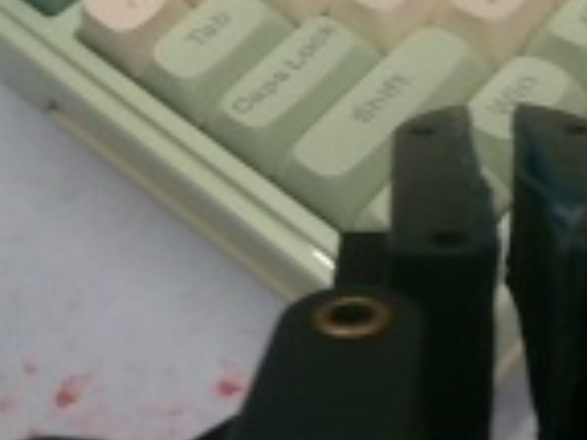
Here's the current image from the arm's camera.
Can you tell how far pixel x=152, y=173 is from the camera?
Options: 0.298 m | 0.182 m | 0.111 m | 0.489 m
0.182 m
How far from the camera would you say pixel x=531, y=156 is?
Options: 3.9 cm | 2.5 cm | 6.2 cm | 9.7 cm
9.7 cm
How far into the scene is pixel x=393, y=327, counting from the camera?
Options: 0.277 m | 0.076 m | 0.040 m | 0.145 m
0.076 m
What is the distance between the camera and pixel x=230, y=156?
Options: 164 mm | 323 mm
164 mm
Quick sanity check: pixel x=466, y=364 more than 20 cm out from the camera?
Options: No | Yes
No
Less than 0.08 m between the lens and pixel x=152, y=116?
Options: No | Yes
No
